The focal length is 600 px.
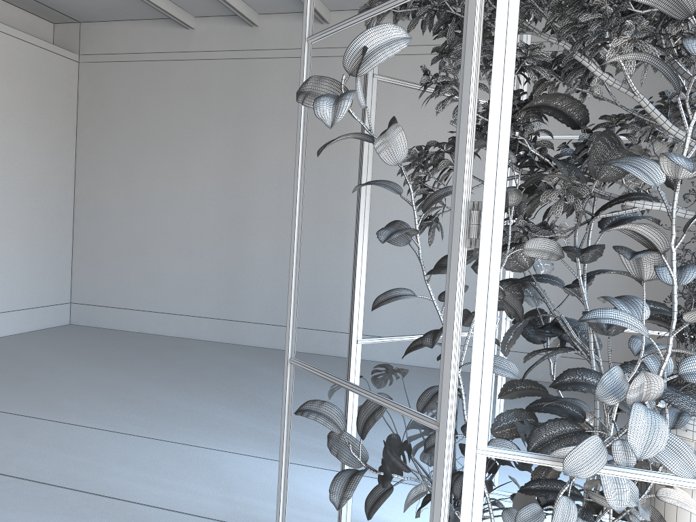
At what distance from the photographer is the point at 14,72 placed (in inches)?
297

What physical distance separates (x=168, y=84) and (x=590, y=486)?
25.3 ft

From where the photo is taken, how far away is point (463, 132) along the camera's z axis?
140cm

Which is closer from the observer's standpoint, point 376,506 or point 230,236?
point 376,506

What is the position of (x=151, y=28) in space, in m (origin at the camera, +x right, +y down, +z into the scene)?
(-2.69, -3.18, 8.25)

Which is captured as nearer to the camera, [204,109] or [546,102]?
[546,102]

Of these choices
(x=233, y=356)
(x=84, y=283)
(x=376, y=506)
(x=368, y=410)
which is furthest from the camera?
(x=84, y=283)

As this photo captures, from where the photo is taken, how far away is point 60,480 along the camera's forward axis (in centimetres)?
367

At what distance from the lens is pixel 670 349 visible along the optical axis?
1.19 metres

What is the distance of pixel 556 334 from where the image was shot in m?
2.32

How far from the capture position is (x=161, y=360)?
689cm

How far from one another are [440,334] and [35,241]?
7.87 meters

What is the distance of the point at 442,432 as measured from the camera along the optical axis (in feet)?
4.74

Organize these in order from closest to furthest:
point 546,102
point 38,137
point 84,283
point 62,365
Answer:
1. point 546,102
2. point 62,365
3. point 38,137
4. point 84,283

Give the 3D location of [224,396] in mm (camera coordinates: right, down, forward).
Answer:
(-1151, 1265, 5625)

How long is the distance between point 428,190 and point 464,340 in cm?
499

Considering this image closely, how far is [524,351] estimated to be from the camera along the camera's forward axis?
23.0ft

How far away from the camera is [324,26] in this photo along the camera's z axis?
297 inches

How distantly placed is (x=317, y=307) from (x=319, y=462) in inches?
143

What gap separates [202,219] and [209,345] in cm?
170

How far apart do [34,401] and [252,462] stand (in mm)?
2287

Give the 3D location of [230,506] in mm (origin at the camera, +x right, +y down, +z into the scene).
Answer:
(-673, 1411, 3460)

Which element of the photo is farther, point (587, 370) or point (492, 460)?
point (492, 460)
